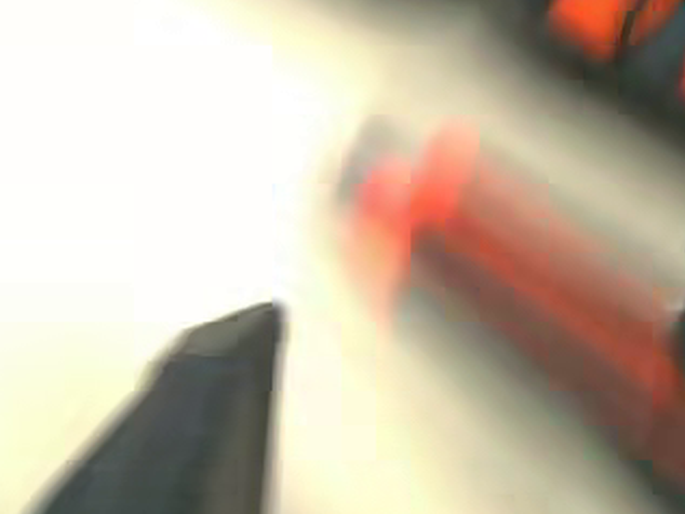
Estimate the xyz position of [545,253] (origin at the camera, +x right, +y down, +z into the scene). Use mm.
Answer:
(39, -1, 161)

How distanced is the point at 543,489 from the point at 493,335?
32 millimetres

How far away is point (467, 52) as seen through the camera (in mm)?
220

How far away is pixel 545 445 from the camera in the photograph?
14.8cm

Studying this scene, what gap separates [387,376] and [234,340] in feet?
0.244

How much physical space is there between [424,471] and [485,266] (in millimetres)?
44

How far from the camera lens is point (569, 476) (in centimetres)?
14.4

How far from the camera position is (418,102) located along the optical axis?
0.208 m

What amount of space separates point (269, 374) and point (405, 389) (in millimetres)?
62

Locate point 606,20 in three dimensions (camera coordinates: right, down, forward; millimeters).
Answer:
(66, -59, 212)

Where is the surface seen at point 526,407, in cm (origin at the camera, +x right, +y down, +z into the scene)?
(3.4, 2.8, 15.3)

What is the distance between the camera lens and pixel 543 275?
0.160 metres

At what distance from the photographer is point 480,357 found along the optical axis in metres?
0.161

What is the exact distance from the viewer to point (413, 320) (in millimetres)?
167

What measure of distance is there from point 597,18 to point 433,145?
0.057 meters

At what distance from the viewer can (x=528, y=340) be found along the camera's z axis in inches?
6.25

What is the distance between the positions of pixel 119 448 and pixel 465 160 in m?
0.136

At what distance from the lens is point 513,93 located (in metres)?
0.210
